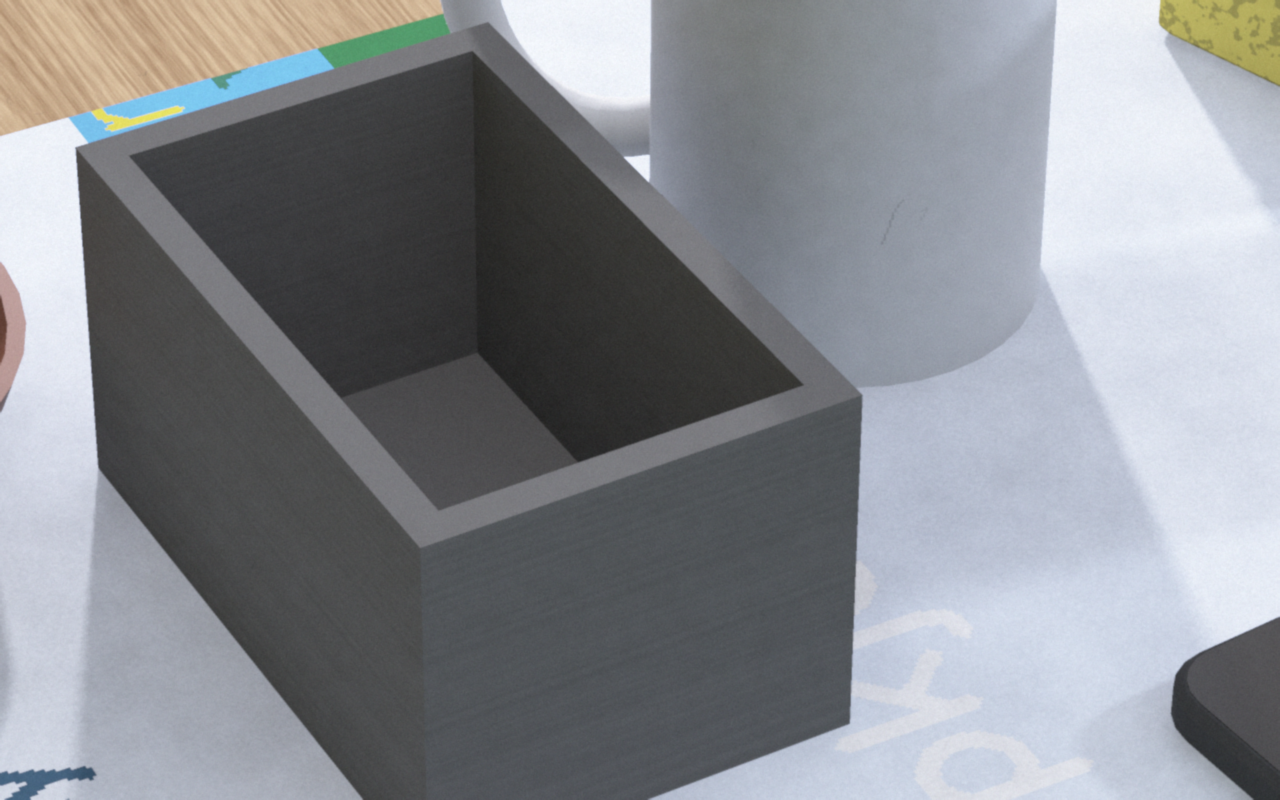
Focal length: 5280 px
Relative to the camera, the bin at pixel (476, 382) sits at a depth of 86.5 cm.
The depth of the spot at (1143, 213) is 91.0 cm.
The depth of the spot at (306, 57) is 94.7 cm.
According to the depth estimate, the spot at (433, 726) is 75.5 cm from the camera.
